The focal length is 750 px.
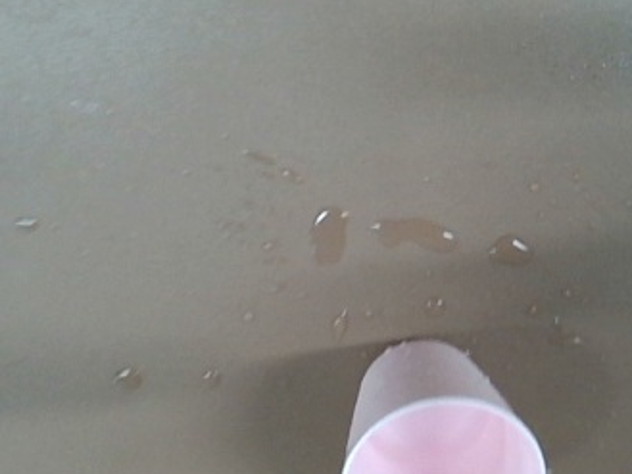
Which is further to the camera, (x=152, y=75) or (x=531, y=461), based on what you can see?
(x=152, y=75)

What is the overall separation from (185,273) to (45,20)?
11.2 cm

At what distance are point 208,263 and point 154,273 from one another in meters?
0.024

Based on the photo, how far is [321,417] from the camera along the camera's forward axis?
0.352 meters

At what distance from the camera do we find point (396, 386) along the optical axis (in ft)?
0.937

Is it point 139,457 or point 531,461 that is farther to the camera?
point 139,457

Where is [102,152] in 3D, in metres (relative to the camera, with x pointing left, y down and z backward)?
(0.086, -0.033, -0.322)

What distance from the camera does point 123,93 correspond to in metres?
0.316

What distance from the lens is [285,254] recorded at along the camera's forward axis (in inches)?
13.04

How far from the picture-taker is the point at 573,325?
337mm

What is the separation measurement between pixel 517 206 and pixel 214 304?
14.1cm

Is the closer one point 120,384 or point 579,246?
point 579,246

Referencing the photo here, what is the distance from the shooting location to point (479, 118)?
0.314 meters

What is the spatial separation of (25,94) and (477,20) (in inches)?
7.17

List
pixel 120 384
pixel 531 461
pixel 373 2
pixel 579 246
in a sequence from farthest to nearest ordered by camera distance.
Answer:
pixel 120 384, pixel 579 246, pixel 373 2, pixel 531 461

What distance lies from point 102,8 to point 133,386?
162 mm

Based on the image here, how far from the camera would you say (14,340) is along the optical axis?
0.345m

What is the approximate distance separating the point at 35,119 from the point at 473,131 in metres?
0.178

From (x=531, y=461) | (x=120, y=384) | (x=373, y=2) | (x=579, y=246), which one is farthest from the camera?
(x=120, y=384)

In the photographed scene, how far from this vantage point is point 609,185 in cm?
31.9

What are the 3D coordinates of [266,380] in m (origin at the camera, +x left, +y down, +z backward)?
(0.023, 0.067, -0.347)

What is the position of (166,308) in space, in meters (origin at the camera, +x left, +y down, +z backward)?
(0.066, 0.032, -0.339)

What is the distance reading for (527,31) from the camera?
304mm
